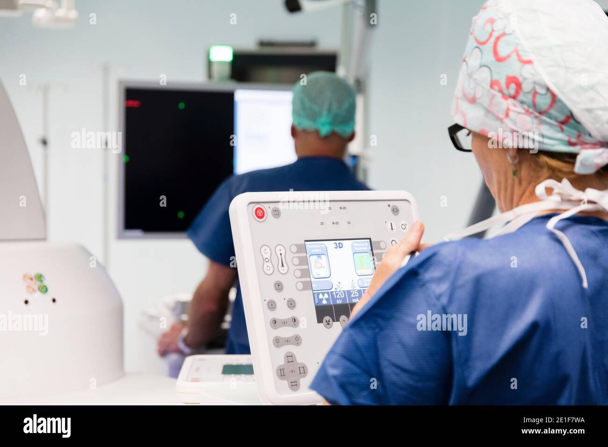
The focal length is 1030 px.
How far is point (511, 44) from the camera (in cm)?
190.4
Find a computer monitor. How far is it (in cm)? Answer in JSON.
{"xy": [192, 147], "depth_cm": 333.6}
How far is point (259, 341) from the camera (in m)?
1.96
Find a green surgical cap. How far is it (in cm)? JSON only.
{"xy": [324, 104], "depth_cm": 313.5}
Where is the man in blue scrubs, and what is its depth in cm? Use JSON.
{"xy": [304, 174], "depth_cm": 302.9}
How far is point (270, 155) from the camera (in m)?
3.62
